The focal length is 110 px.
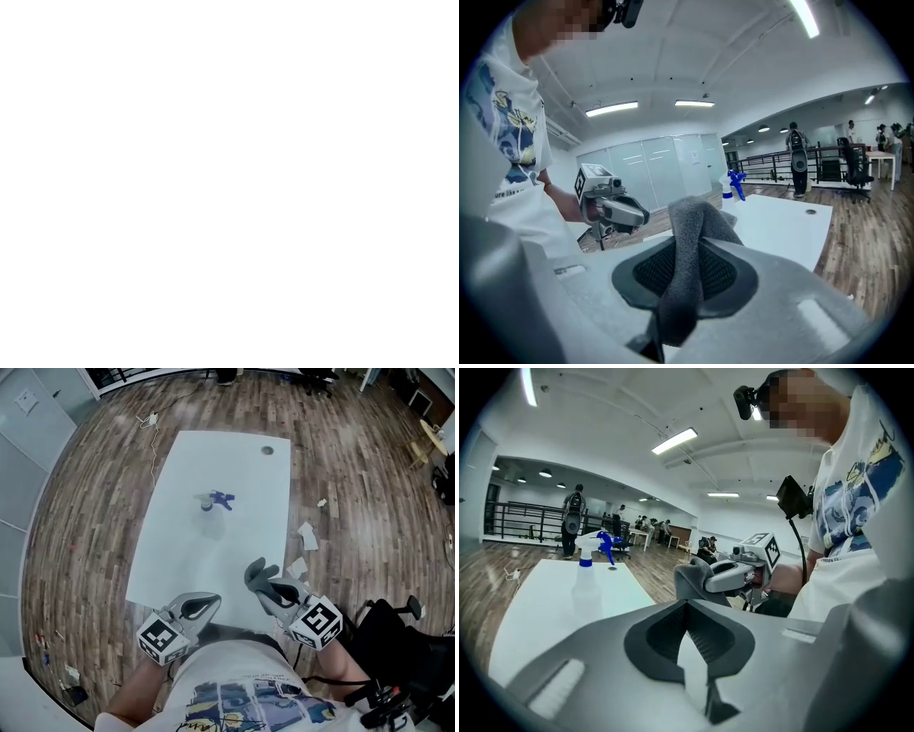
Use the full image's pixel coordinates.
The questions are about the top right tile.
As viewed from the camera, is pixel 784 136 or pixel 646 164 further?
pixel 784 136

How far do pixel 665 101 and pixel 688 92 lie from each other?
0.794m

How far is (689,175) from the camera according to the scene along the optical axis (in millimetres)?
3725

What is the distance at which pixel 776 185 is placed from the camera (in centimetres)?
271.4

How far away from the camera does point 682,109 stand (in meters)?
3.560

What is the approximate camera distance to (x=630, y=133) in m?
2.973

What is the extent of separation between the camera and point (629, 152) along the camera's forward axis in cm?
296.1

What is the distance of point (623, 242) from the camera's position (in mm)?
1726

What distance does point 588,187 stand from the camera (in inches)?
6.43

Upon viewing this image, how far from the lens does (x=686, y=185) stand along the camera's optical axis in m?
3.684

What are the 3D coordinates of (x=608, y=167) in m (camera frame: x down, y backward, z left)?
(-0.460, -2.722, 2.333)

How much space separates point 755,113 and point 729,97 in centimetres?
116.6

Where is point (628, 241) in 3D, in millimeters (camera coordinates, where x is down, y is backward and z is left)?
(1122, -1746, 1136)

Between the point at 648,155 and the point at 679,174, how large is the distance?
3.818 ft

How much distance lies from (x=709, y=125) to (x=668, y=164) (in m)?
2.409

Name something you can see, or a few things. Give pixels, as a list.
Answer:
- cloth (696, 221)

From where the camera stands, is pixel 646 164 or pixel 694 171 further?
pixel 694 171

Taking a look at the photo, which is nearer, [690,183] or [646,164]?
[646,164]
